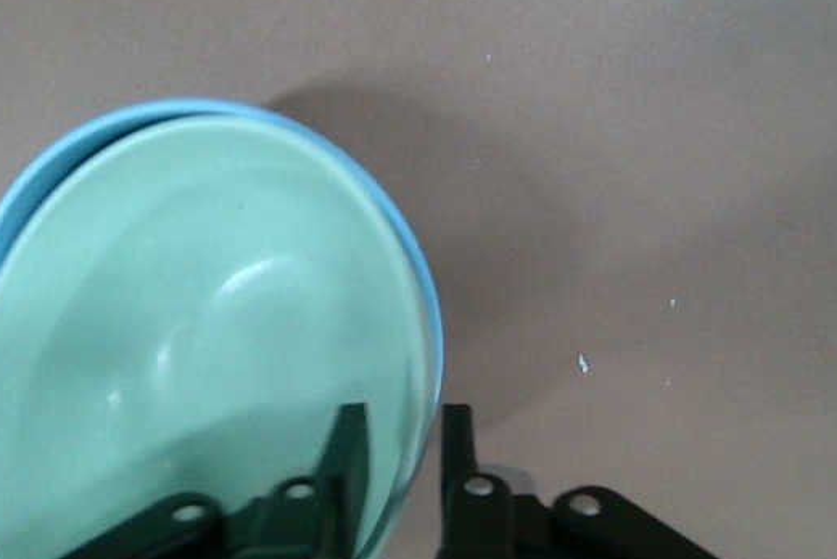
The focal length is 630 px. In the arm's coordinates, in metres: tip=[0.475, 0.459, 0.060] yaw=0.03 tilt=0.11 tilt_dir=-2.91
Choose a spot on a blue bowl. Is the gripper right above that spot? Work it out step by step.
Blue bowl: pixel (21, 200)
Spot straight below the gripper: (404, 438)
Gap right in the image ~ -0.103 m
Gap up in the image ~ 0.063 m
Image right, in the arm's axes = (cos(yaw), sin(yaw)) = (cos(0.03), sin(0.03)) = (1.000, 0.030)
Image up, in the arm's axes = (-sin(yaw), cos(yaw)) = (-0.030, 1.000)
Move = gap right * image right + gap up * image up = -0.103 * (1.000, 0.030) + 0.063 * (-0.030, 1.000) = (-0.105, 0.060) m
Target = tip + move = (0.475, 0.459) + (-0.105, 0.060) = (0.370, 0.519) m
Length of the move = sqrt((-0.105)**2 + 0.060**2) = 0.121 m
Lined up (within 0.02 m)? 0.121 >= 0.02, so no
